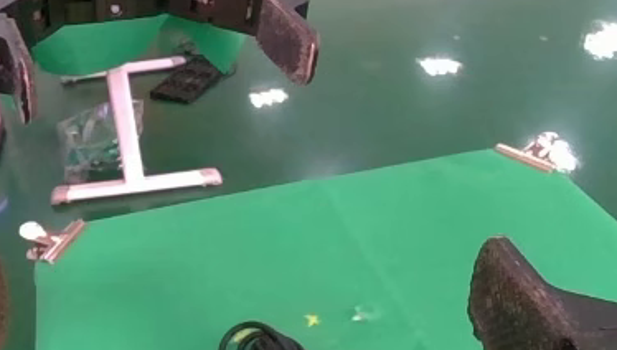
Q1. Determine the distance from the spot at pixel (368, 274) to the spot at pixel (347, 324). (in inches)
A1. roughly 3.0 in

Q2. Roughly how far is the spot at pixel (248, 278) from the spot at pixel (228, 288) in the actual scene? (in inches)
A2. Roughly 0.9 in in a straight line.

Q3. Is the spot at pixel (368, 274) in front of the spot at pixel (479, 202), as seen from the camera?
A3. yes

Q4. Give an estimate of the distance between the spot at pixel (479, 202) and the spot at pixel (424, 231). (in inches)
A4. Approximately 3.3 in.

Q5. How far away from the viewer does the spot at pixel (248, 278) sit? (in inches)
A5. 27.9 in or so.

